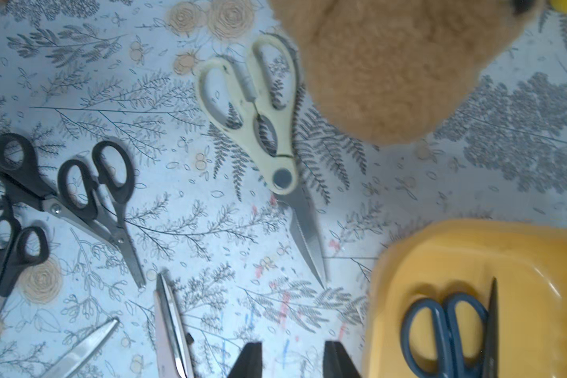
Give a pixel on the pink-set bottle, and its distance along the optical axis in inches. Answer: not visible
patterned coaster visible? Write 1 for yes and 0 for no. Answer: 0
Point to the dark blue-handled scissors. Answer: (444, 336)
